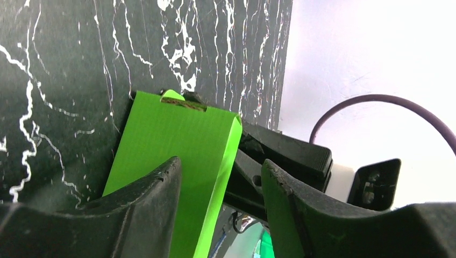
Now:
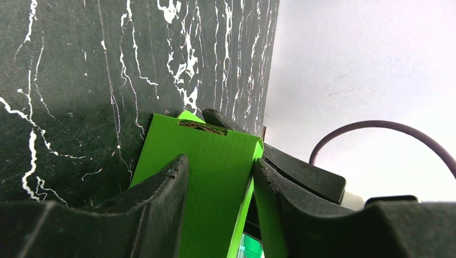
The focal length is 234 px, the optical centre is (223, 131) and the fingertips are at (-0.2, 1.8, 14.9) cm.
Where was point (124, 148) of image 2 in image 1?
[117, 117]
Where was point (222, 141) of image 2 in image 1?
[202, 117]
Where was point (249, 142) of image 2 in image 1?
[227, 118]
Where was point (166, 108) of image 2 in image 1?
[161, 88]
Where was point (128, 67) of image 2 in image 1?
[121, 43]
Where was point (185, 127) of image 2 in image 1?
[167, 104]
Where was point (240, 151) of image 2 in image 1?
[218, 126]
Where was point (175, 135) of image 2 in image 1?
[156, 112]
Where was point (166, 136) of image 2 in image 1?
[149, 112]
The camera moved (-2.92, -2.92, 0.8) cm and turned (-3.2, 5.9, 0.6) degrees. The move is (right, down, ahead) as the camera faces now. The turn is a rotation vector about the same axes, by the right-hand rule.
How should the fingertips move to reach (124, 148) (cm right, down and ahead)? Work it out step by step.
Match in image 1: (117, 117)
Lens distortion: small
With the camera's turn undone = (117, 117) rotated by (3.2, -5.9, -0.6) degrees = (86, 104)
Disparity in y = 104 − 148 = -44 px
Pixels from centre = 104 − 131 = -27 px
Depth = (focal length × move down − pixels from centre × move ahead) ÷ disparity = (234 × (-2.92) − (-27) × 0.8) ÷ (-44) = (-683.28 − (-21.6)) ÷ (-44) = -661.68 ÷ (-44) = 15.0 cm
Right of the camera = (x − centre x) × depth ÷ focal length = (124 − 223) × 15.0 ÷ 234 = -6.3 cm
Down from the camera = (y − centre y) × depth ÷ focal length = (148 − 131) × 15.0 ÷ 234 = 1.1 cm
From the fingertips = (right, down, depth) − fingertips = (-6.3, 1.1, 15.0) − (-0.2, 1.8, 14.9) = (-6.1, -0.7, 0.1) cm
Between the fingers? no
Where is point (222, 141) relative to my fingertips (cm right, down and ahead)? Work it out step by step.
Match in image 1: (202, 117)
Lens distortion: small
With the camera's turn undone = (202, 117) rotated by (3.2, -5.9, -0.6) degrees = (177, 104)
Disparity in x = 177 − 222 = -45 px
Pixels from centre = 177 − 223 = -46 px
Depth = (focal length × move right − pixels from centre × move ahead) ÷ disparity = (234 × (-2.92) − (-46) × 0.8) ÷ (-45) = (-683.28 − (-36.8)) ÷ (-45) = -646.48 ÷ (-45) = 14.4 cm
Right of the camera = (x − centre x) × depth ÷ focal length = (222 − 223) × 14.4 ÷ 234 = -0.1 cm
Down from the camera = (y − centre y) × depth ÷ focal length = (141 − 131) × 14.4 ÷ 234 = 0.6 cm
From the fingertips = (right, down, depth) − fingertips = (-0.1, 0.6, 14.4) − (-0.2, 1.8, 14.9) = (0.1, -1.2, -0.5) cm
Between the fingers? maybe
